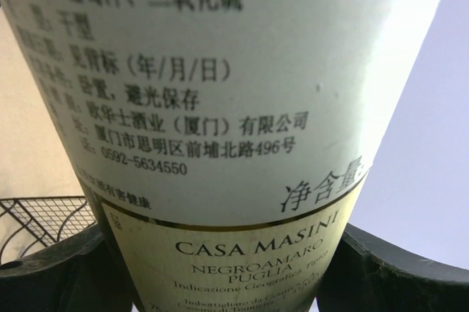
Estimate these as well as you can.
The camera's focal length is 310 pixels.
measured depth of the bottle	0.05 metres.
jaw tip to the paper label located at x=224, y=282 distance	0.07 metres.
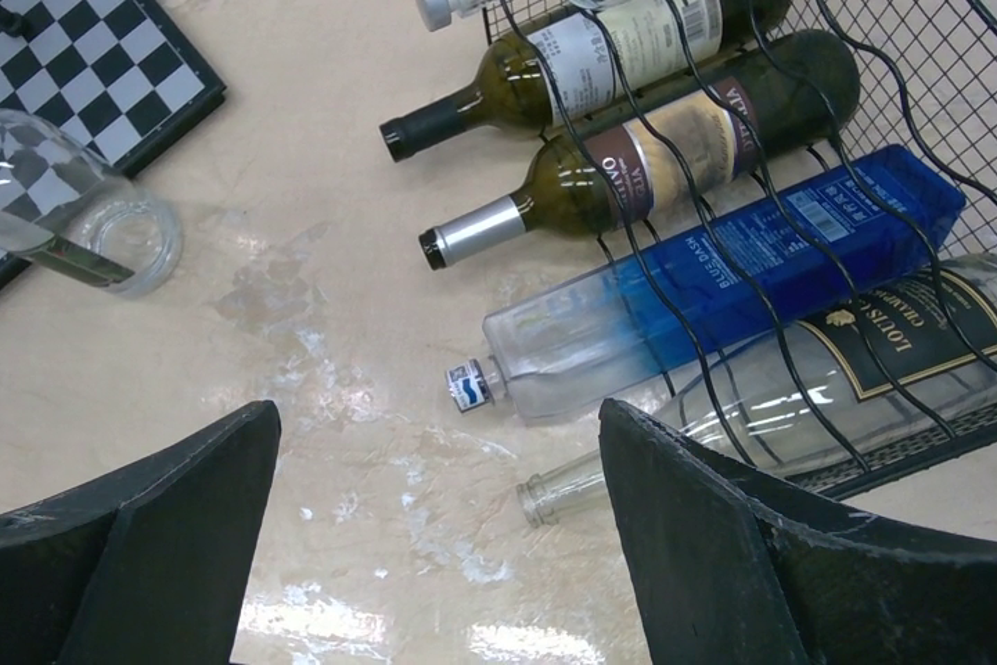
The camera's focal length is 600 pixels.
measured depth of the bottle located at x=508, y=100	0.42 metres.
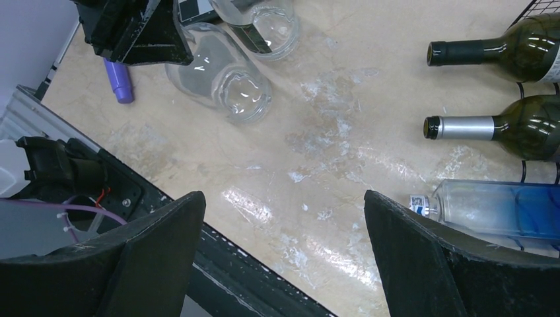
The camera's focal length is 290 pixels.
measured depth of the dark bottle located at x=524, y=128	0.31 metres.
